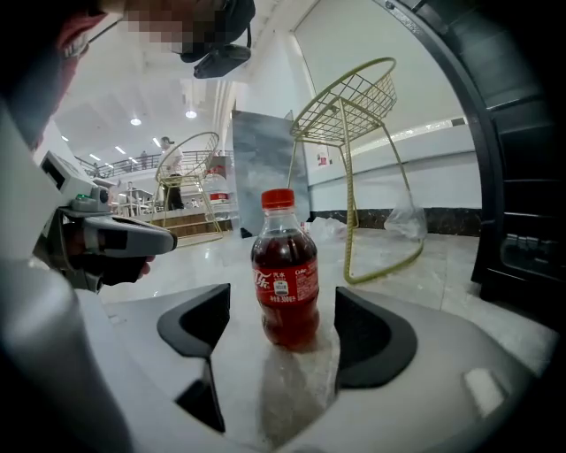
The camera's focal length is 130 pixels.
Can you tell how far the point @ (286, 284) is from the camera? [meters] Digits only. 0.093
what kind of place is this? It's a bright indoor space with white walls and a shiny, light-coloured floor.
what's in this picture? A wrist or gripper camera view of a red-capped Coke bottle standing between two black-padded gripper jaws, with gold wire chairs and a person behind it.
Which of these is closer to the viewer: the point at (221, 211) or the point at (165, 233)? point at (165, 233)
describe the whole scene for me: A gripper with black pads is open around a plastic bottle of dark soda with a red label. Behind it are gold wire-frame chairs, a grey panel and some clear plastic bags, with a black object along the right edge. Someone with a blurred face leans in at the top left, and another person is farther back in the room.
